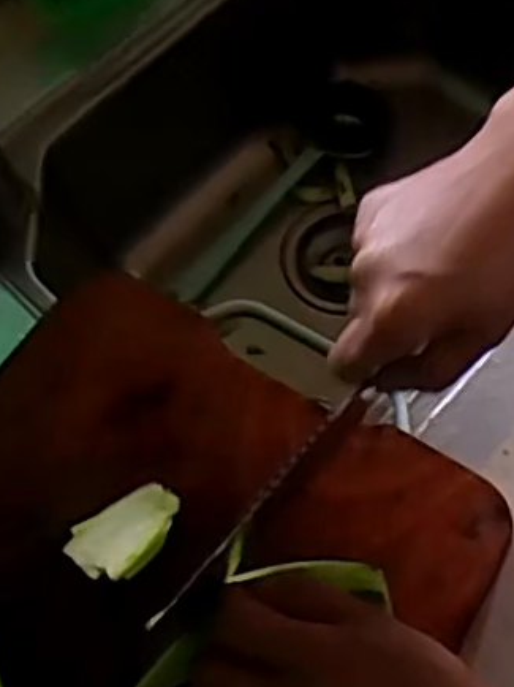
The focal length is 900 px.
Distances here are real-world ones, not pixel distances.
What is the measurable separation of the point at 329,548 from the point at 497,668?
0.10 m

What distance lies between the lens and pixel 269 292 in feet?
2.46

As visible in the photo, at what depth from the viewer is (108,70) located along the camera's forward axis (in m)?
0.65

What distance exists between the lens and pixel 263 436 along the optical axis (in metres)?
0.48

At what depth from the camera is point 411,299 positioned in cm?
32.6

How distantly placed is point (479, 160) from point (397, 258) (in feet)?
0.16

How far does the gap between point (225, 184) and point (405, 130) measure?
0.539 ft

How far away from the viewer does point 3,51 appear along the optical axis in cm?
67.9

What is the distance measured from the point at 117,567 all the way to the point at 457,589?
0.530ft

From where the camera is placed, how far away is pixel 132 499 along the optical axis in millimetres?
462

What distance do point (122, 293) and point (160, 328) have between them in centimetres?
3.3

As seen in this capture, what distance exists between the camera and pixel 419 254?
328mm

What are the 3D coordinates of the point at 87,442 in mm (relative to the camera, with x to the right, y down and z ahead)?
(-89, 52, 492)

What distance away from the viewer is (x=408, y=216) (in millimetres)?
339

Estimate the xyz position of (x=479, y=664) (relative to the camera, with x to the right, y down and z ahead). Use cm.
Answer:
(10.9, 15.5, 44.6)

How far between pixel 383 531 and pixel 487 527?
5.1cm

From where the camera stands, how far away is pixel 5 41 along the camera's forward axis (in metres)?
0.68

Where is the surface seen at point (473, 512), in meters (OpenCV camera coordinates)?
(0.108, 0.083, 0.452)
